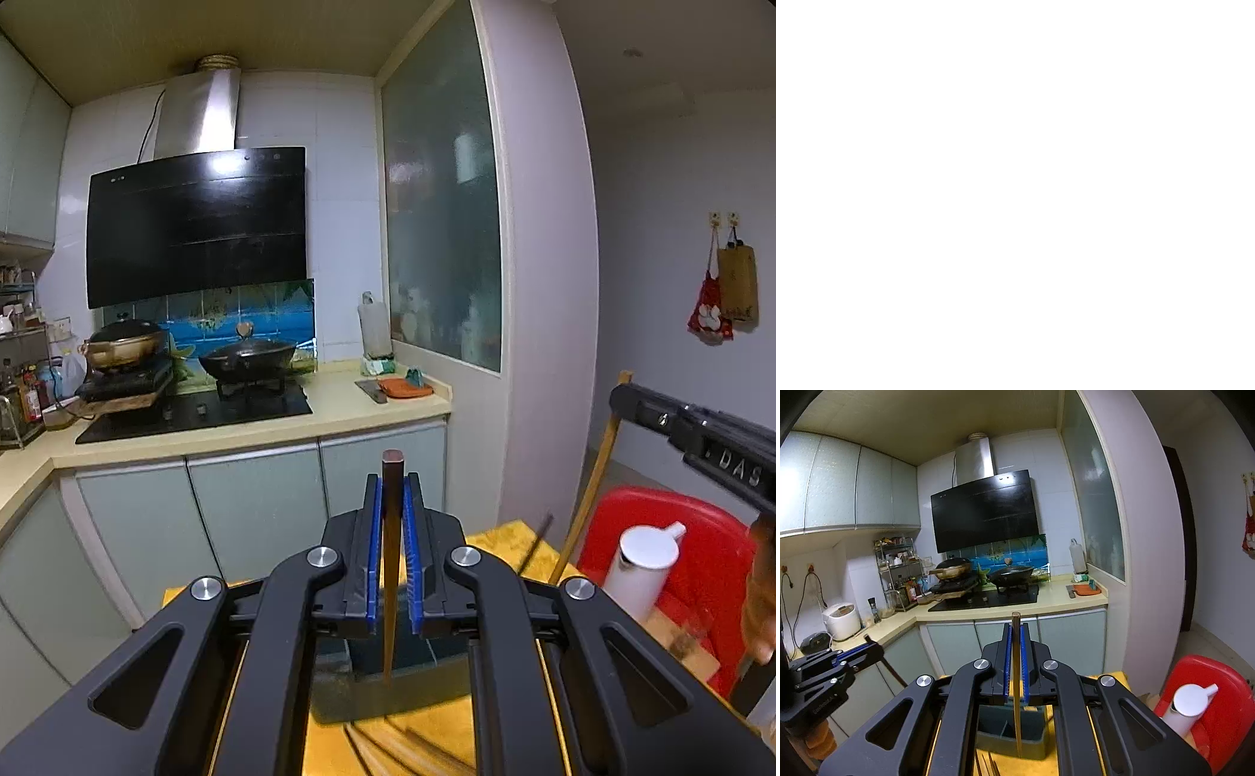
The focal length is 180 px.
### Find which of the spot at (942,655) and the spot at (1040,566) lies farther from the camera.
The spot at (1040,566)

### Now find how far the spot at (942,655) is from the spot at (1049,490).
Approximately 148.6cm

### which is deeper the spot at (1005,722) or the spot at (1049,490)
The spot at (1049,490)

